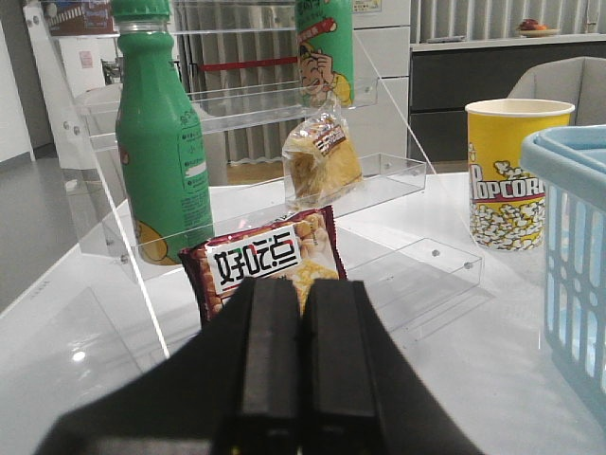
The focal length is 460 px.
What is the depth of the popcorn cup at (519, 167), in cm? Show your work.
Physical size ≈ 19.3 cm
Edges: (519, 99), (519, 249)
Size in pixels = 249 - 99 = 150 px
Depth = focal length · physical size / size in pixels = 460 · 19.3 / 150 = 59.2 cm
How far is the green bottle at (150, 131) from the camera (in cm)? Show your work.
Physical size ≈ 6.4 cm
Edges: (115, 136), (201, 125)
Size in pixels = √((201 - 115)² + (136 - 125)²) = 87 px
Depth = focal length · physical size / size in pixels = 460 · 6.4 / 87 = 33.8 cm
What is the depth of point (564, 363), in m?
0.372
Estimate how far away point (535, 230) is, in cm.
58.0
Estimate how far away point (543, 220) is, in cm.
57.9
